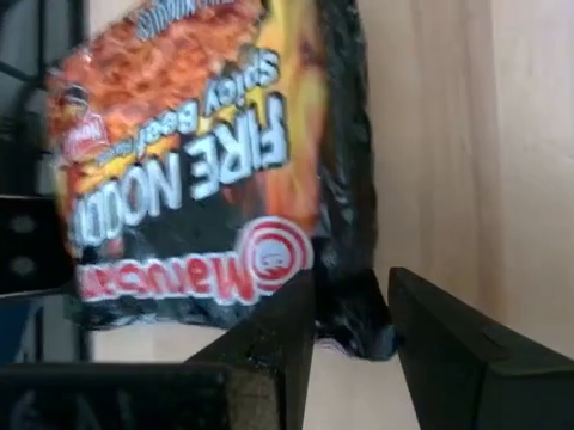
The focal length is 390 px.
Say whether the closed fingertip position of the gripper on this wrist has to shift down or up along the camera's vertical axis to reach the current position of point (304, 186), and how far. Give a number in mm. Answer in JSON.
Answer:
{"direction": "up", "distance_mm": 27}

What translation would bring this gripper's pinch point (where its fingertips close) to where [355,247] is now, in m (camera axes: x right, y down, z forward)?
(0.000, -0.011, -0.010)

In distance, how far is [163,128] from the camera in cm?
12.4

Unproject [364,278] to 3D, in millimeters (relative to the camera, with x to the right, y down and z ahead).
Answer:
(20, 16, 98)

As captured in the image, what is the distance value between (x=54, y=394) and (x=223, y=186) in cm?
8.0

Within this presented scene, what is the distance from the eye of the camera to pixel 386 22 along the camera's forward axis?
0.386 feet

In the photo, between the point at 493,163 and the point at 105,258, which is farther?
the point at 105,258

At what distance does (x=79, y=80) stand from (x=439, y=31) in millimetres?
126

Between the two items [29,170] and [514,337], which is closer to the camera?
[514,337]

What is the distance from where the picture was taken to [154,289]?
0.423ft

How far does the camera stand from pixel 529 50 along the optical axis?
0.097 m

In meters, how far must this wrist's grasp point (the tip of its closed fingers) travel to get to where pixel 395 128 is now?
0.049

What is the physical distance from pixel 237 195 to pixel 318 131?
29 millimetres

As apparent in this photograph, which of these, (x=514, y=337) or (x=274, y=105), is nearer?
(x=514, y=337)

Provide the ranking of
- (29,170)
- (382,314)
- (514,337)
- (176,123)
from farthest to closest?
(29,170), (176,123), (382,314), (514,337)

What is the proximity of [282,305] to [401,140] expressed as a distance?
0.213 ft

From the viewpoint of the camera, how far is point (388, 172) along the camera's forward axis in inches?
4.61

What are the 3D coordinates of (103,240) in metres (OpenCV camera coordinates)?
(-0.064, 0.009, 0.138)

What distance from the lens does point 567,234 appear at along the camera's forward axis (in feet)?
0.300

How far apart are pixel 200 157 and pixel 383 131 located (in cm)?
5.6

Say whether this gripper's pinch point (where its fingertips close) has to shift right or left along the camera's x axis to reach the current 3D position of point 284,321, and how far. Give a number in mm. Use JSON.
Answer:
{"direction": "left", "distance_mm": 18}

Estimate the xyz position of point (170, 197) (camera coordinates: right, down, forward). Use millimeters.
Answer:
(-36, -5, 122)

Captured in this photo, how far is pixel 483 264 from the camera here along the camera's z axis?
0.334 ft

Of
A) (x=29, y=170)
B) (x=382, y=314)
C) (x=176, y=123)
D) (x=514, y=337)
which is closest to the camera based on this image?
(x=514, y=337)

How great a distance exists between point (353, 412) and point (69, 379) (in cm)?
10.7

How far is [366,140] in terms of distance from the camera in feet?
0.327

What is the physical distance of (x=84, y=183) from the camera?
0.143 meters
